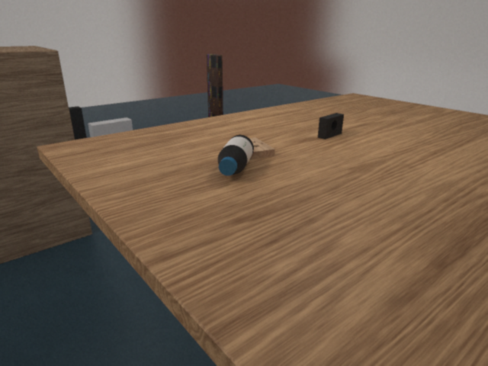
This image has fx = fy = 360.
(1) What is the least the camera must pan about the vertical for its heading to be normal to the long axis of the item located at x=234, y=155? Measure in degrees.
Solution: 79°
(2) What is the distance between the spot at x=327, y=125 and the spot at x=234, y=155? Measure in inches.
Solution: 12.7 inches
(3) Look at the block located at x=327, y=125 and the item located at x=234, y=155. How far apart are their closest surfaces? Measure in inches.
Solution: 9.1 inches
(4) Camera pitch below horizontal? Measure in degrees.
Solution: 24°
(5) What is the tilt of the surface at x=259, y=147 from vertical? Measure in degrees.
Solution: 89°
